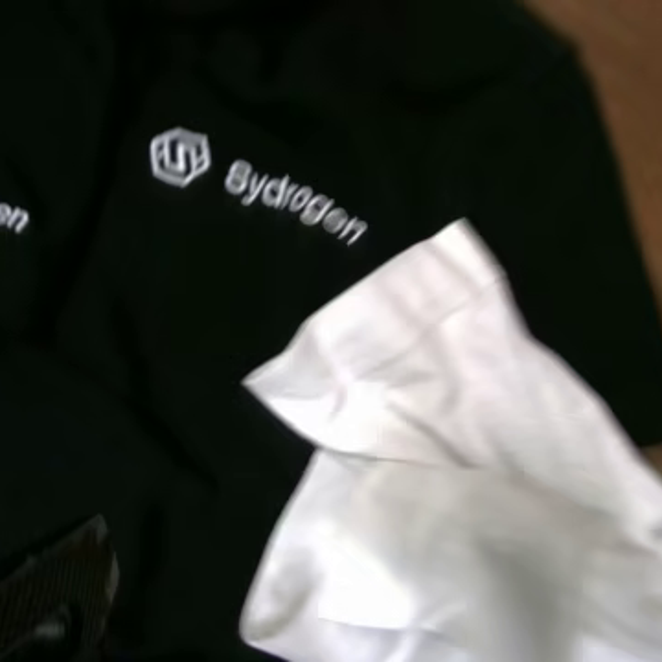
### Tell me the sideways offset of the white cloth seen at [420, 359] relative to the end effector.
right by 0.5 centimetres

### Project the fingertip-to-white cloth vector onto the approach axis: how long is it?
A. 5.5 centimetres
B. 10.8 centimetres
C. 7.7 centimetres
B.

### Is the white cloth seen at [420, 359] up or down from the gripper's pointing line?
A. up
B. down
B.

